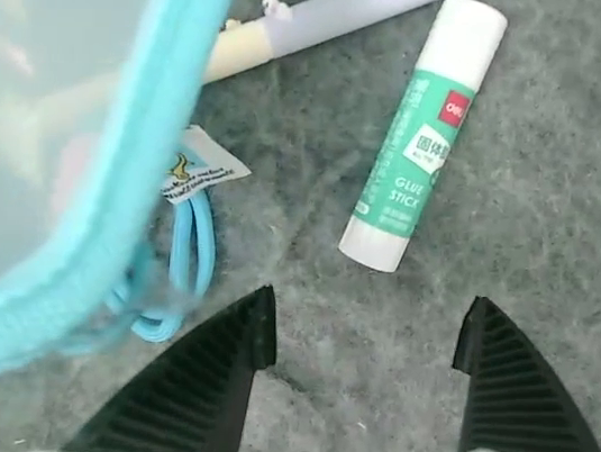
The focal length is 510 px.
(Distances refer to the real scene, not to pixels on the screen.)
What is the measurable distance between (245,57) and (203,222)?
0.053m

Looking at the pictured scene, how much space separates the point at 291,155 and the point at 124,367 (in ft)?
0.304

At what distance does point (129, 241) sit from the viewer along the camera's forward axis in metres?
0.080

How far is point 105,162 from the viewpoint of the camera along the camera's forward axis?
7.8cm

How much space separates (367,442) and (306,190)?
0.314ft

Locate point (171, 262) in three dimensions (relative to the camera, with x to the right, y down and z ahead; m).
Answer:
(-0.042, 0.012, 0.166)

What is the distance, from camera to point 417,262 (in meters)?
0.173

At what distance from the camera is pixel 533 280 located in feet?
0.576

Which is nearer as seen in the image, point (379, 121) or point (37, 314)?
point (37, 314)

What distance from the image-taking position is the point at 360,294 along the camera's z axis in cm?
17.4

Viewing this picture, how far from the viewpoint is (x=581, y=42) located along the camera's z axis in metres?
0.160

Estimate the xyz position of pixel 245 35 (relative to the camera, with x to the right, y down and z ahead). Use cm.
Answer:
(-1.6, -5.5, 14.8)

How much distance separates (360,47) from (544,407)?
11.5 cm

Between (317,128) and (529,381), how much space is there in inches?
3.89

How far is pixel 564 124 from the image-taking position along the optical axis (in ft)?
0.542

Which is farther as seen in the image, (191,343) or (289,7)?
(289,7)

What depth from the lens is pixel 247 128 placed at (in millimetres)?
162

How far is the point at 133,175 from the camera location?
79 millimetres

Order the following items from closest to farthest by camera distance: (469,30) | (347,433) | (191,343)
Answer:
(191,343)
(469,30)
(347,433)

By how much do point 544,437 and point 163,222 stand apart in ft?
0.414

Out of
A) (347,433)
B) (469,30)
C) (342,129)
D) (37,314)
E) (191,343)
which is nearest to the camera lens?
(37,314)

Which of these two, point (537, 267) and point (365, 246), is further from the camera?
point (537, 267)

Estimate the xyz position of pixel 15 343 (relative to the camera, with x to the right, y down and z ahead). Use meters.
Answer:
(-0.041, 0.017, 0.075)
